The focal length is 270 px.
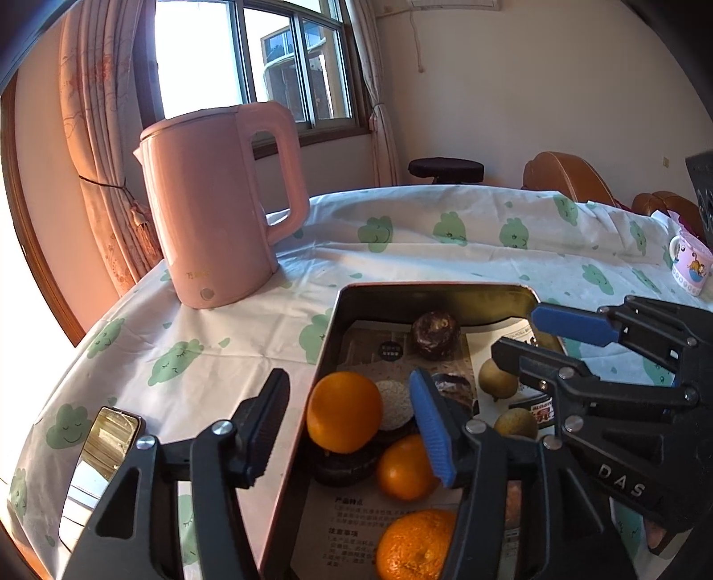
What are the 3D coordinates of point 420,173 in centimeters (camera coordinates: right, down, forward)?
(53.4, -97.7, 180.2)

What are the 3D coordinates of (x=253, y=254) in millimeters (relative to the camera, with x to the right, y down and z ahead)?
(-108, -57, 291)

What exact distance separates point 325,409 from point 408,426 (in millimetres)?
48

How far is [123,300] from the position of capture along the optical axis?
28.0 centimetres

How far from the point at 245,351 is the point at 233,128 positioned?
0.720 feet

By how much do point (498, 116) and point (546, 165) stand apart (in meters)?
0.914

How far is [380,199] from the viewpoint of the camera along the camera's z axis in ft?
1.138

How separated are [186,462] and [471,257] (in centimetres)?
31.8

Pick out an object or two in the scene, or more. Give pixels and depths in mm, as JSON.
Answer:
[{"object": "metal tray", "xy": [339, 312], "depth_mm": 188}]

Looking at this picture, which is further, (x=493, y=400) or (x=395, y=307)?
(x=395, y=307)

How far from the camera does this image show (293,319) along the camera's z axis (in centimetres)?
24.8

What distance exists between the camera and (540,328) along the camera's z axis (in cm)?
13.4

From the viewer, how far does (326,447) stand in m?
0.108

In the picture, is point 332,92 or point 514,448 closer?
point 514,448

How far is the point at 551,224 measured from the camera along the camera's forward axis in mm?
296

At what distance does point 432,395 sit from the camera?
0.310 feet

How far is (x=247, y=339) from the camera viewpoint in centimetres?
23.3

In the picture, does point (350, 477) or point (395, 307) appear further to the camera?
point (395, 307)
